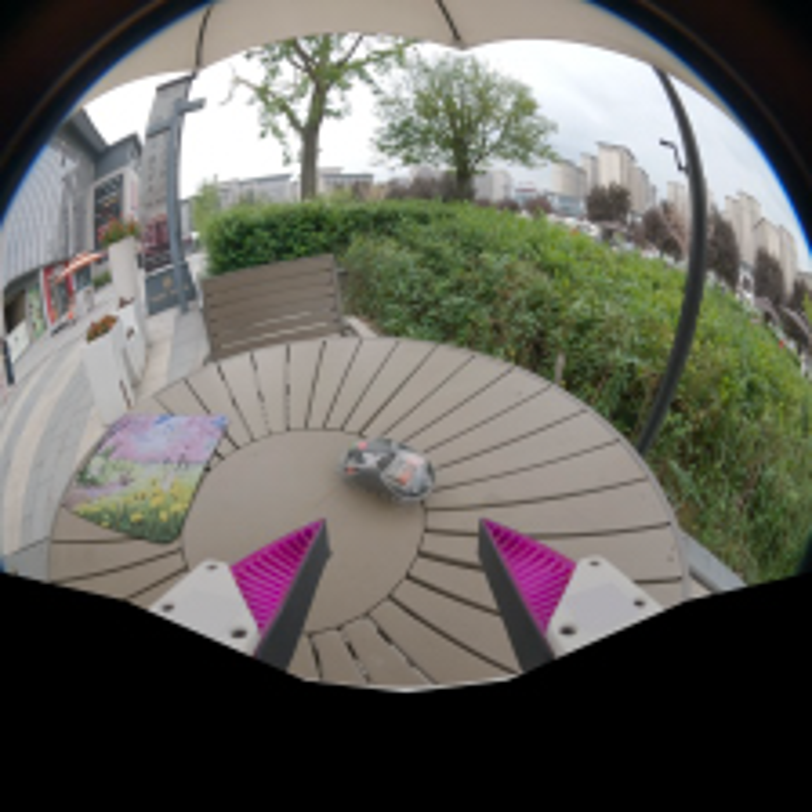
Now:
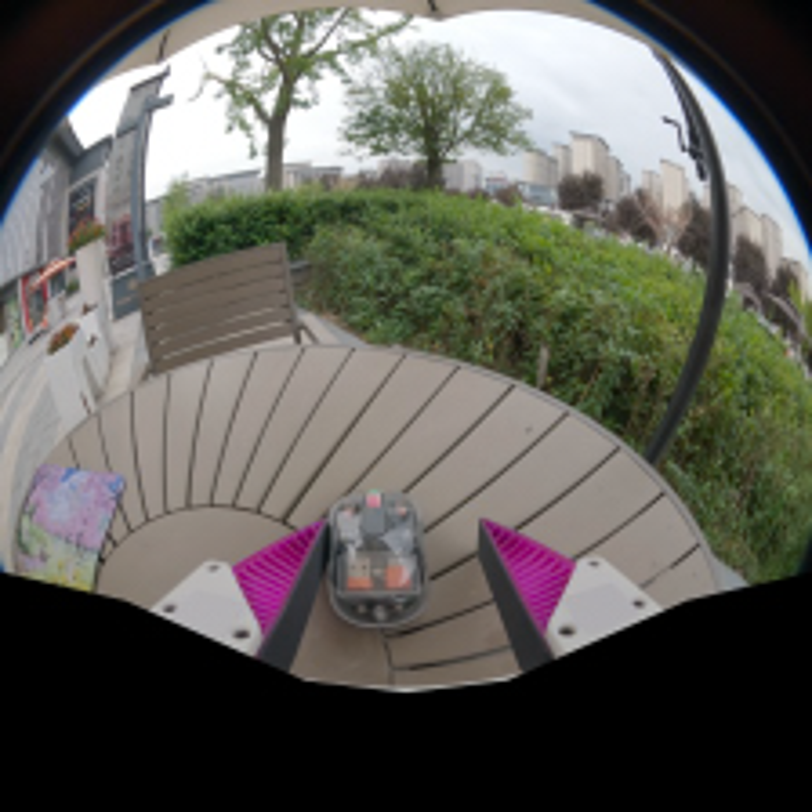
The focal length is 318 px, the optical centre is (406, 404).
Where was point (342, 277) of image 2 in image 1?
[377, 285]
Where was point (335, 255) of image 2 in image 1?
[370, 264]
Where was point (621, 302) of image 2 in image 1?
[628, 313]
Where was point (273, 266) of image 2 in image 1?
[323, 273]
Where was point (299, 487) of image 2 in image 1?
[366, 419]
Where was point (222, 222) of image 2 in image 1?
[261, 228]
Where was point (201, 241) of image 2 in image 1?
[240, 244]
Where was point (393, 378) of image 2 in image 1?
[426, 362]
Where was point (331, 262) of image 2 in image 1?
[367, 270]
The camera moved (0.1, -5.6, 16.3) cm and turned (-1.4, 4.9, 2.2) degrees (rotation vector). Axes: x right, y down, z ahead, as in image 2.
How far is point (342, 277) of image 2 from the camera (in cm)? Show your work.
In image 1: (377, 285)
Lens distortion: too large to triangulate
Depth: about 232.0 cm
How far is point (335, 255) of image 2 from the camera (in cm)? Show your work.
In image 1: (370, 264)
Lens distortion: too large to triangulate
Depth: about 234.0 cm
